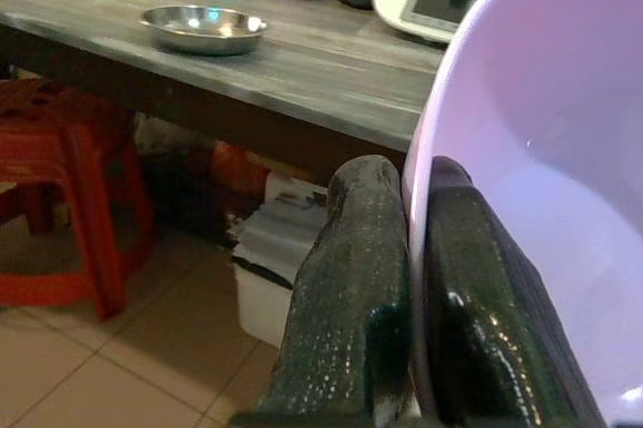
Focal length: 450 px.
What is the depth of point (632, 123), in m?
0.132
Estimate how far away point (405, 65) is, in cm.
64.8
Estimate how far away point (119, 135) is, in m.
0.960
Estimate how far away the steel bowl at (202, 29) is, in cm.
51.6
